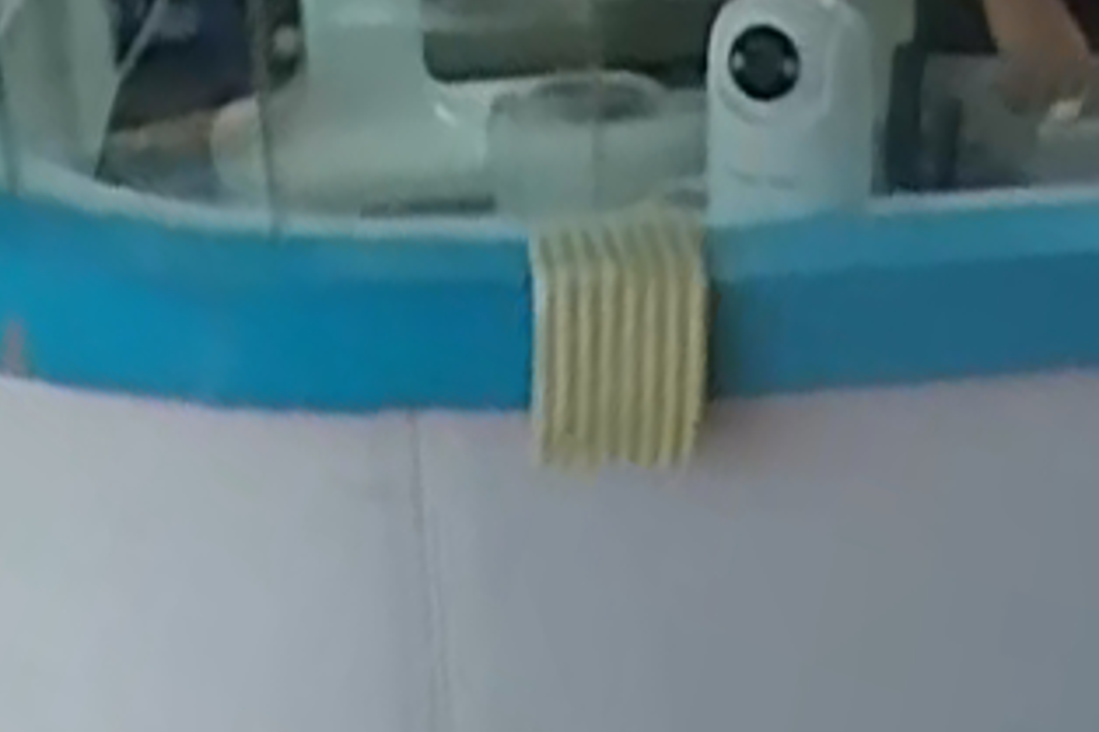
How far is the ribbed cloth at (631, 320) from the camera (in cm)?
105.8
